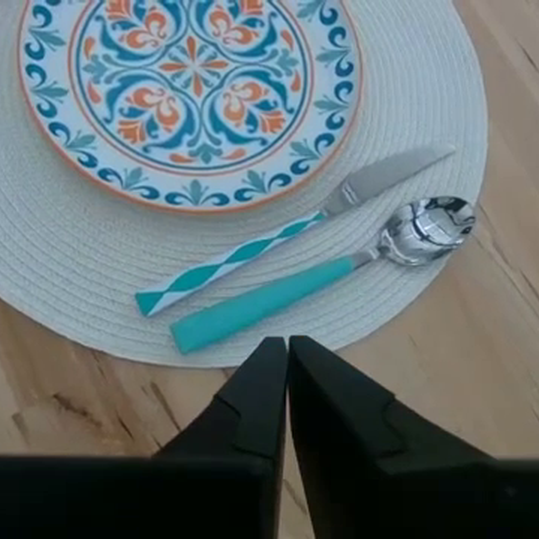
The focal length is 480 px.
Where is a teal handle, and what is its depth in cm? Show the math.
Position in the image: (220, 321)
Edge pixels: (176, 340), (354, 261)
Apparent span = √((354 - 176)² + (340 - 261)²) = 195 px
Actual span ≈ 11.1 cm
Distance from the camera = focal length · actual span / apparent span = 480 · 11.1 / 195 = 27.3 cm
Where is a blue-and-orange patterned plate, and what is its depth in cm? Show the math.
Position in the image: (193, 92)
Edge pixels: (30, 106), (357, 106)
Apparent span = 357 - 30 = 327 px
Actual span ≈ 19.0 cm
Distance from the camera = focal length · actual span / apparent span = 480 · 19.0 / 327 = 27.9 cm
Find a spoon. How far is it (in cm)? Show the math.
Position in the image: (430, 225)
Edge pixels: (174, 338), (472, 210)
Apparent span = √((472 - 174)² + (338 - 210)²) = 324 px
Actual span ≈ 19.0 cm
Distance from the camera = focal length · actual span / apparent span = 480 · 19.0 / 324 = 28.1 cm
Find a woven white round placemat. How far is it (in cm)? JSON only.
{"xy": [60, 244], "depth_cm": 26.7}
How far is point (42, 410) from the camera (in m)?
0.249
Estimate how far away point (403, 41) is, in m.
0.332
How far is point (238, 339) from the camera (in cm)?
26.8
